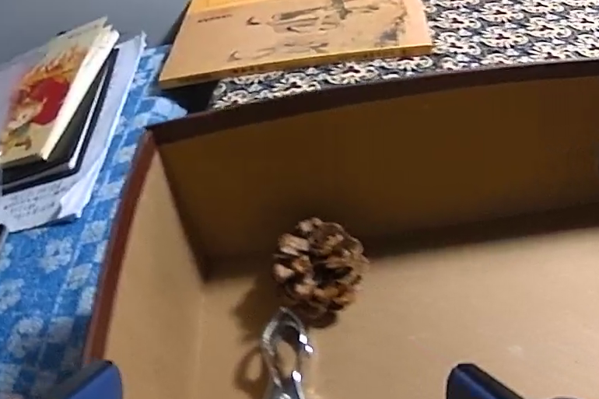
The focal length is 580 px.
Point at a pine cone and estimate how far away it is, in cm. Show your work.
Pixel: (317, 261)
Edge pixels: (280, 236), (352, 298)
Size in the image = sqrt((352 - 280)**2 + (298 - 236)**2) = 95 px
Real size ~ 5.2 cm
Depth = focal length * real size / size in the image = 580 * 5.2 / 95 = 31.7 cm
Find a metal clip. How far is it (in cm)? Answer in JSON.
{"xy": [281, 398], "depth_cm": 27.8}
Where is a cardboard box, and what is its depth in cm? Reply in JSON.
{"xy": [506, 261], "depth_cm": 31.7}
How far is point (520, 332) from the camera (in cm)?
28.5
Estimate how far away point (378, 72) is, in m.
0.467
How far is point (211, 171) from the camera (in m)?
0.307
